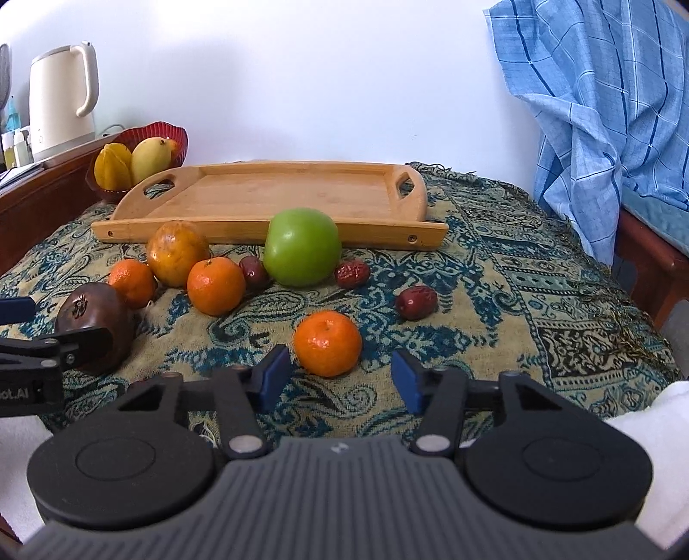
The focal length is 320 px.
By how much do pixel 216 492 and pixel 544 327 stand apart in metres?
0.23

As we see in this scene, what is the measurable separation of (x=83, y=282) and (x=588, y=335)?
44.9 cm

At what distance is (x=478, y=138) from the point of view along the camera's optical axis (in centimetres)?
63.0

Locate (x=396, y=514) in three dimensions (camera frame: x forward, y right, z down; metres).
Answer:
(0.039, 0.008, 0.037)

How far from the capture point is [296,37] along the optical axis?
54.5 centimetres

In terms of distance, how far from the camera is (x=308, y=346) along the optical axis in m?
0.17

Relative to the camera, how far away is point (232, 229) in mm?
279

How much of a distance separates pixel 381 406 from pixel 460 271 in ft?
0.48

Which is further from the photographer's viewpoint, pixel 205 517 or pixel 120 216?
pixel 120 216

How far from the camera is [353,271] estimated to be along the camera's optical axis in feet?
0.75

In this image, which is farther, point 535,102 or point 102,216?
point 535,102

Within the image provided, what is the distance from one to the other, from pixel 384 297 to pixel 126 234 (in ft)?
0.91

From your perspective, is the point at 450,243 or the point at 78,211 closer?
the point at 450,243

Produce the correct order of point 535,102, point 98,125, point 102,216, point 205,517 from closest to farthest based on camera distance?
point 205,517
point 102,216
point 535,102
point 98,125

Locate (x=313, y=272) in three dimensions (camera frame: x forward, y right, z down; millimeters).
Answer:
(221, -20, -2)

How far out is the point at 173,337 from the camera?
0.634ft

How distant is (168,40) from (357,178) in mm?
624

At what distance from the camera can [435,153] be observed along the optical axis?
26.00 inches

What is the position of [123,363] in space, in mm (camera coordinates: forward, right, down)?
(174, -147, 59)

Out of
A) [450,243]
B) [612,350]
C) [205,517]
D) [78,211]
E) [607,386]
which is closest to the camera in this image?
[205,517]

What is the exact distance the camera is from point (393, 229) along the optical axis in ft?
0.89

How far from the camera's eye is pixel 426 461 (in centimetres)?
5.1

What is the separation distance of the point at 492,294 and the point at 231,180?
1.322 ft
